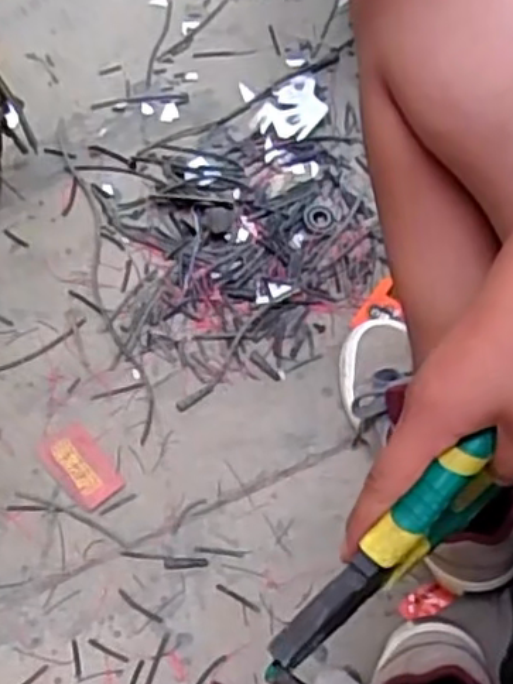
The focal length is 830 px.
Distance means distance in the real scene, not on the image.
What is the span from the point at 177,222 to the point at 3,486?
330mm

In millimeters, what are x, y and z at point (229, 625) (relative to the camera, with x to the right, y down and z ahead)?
(-23, 245, 705)

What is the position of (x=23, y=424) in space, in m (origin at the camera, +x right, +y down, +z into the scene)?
(-0.225, 0.081, 0.799)

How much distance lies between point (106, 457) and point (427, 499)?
0.459 m

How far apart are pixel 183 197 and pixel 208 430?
0.272m

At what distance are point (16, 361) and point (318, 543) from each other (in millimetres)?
350

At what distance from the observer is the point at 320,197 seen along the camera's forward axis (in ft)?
3.002

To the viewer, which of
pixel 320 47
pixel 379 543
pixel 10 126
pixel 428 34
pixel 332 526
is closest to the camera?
pixel 379 543

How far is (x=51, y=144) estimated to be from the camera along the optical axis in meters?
0.967

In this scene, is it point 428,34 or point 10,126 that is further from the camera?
point 10,126

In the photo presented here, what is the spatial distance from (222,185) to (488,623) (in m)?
0.524

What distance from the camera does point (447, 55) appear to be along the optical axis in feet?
1.515

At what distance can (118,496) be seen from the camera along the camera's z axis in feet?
2.485

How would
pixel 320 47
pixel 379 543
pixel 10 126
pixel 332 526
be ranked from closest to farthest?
pixel 379 543 → pixel 332 526 → pixel 10 126 → pixel 320 47

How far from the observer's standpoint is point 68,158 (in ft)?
3.127

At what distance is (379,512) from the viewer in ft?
1.253

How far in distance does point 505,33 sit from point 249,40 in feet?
2.067

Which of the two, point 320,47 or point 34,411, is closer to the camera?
point 34,411

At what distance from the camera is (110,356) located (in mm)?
829

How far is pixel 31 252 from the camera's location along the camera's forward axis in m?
0.891

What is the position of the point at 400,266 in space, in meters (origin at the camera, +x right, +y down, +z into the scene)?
(0.098, -0.050, 0.571)

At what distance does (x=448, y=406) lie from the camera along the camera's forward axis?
0.363 m

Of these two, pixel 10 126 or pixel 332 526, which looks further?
pixel 10 126
